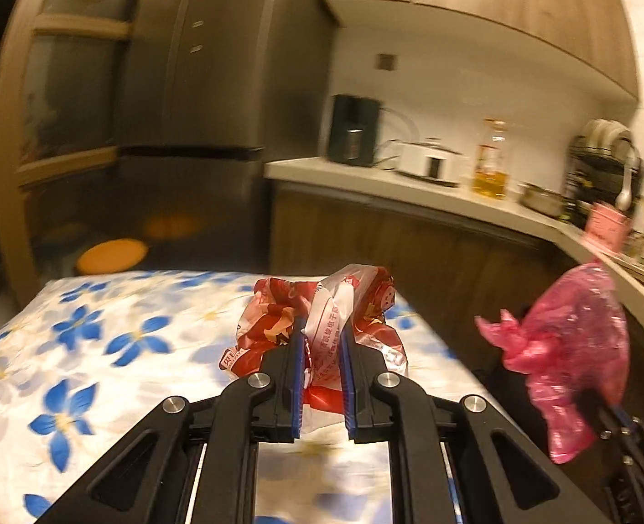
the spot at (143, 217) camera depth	38.5 inches
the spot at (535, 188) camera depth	37.0 inches
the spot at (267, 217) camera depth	37.6 inches
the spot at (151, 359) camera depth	10.9 inches
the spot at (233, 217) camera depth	33.6 inches
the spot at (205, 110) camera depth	28.9 inches
